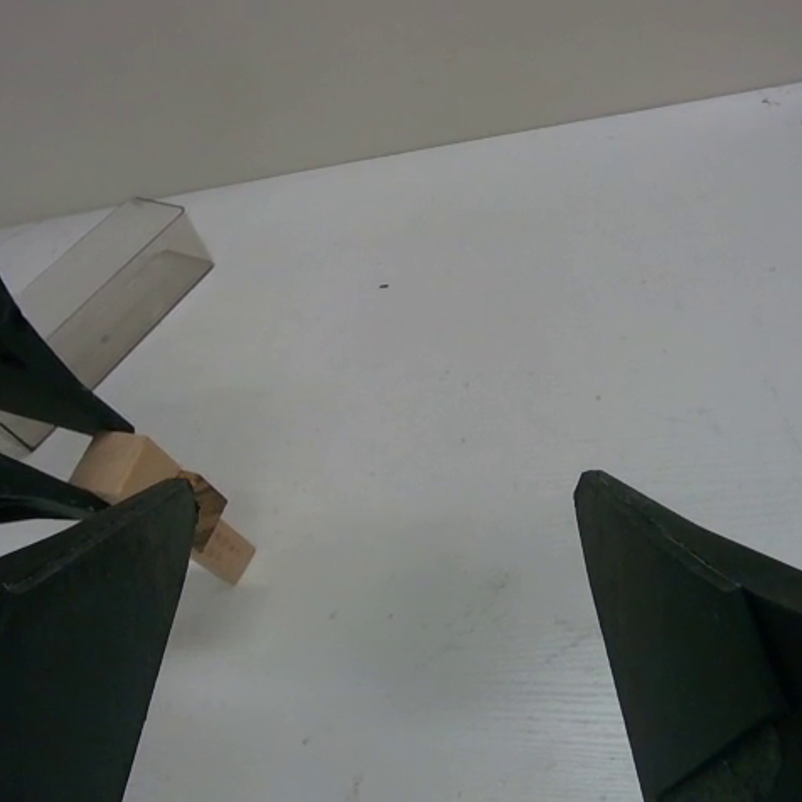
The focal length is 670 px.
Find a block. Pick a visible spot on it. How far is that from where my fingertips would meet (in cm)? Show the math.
Where the fingertips would meet: at (384, 488), depth: about 14.9 cm
Block: at (226, 553), depth: about 36.8 cm
Ahead = object depth - fingertip depth = 36.8 - 14.9 = 21.9 cm
Right of the fingertips: about -9.5 cm
Down from the fingertips: about 6.4 cm
Distance = sqrt(ahead^2 + right^2 + down^2) = sqrt(21.9^2 + (-9.5)^2 + 6.4^2) = 24.7 cm
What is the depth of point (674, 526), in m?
0.11
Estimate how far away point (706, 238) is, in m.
0.47
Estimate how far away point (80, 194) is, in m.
0.70
